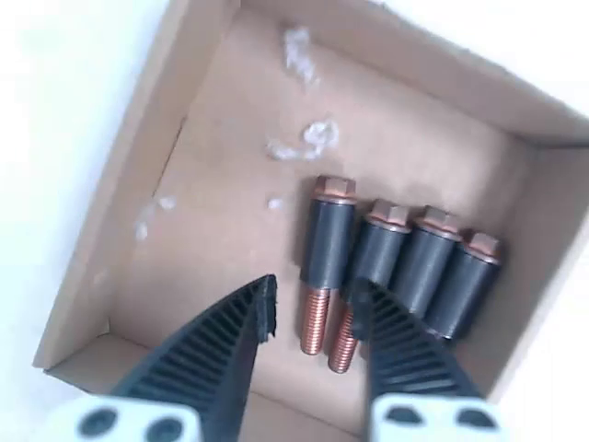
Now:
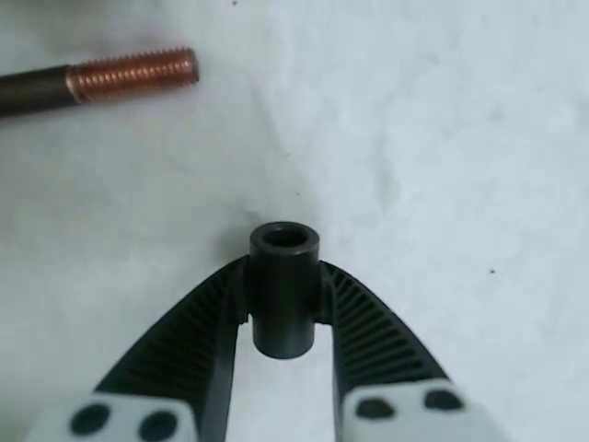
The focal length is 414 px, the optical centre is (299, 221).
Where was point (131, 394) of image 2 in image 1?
on the gripper
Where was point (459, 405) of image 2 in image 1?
on the gripper
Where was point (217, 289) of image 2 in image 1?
on the gripper
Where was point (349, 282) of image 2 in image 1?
on the gripper
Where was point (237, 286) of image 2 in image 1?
on the gripper
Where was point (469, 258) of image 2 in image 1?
out of view
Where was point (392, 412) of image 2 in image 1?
on the gripper
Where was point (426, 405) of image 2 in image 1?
on the gripper
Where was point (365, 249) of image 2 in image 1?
out of view
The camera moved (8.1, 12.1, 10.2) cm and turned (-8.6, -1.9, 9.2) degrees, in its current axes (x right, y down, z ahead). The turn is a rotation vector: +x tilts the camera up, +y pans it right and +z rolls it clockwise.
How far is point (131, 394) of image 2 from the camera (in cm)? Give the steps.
Match in image 1: it moves with the camera, so can't triangulate
Depth by eye: about 7.8 cm
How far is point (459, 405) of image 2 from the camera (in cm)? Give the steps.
Match in image 1: it moves with the camera, so can't triangulate
Depth by eye: about 7.5 cm
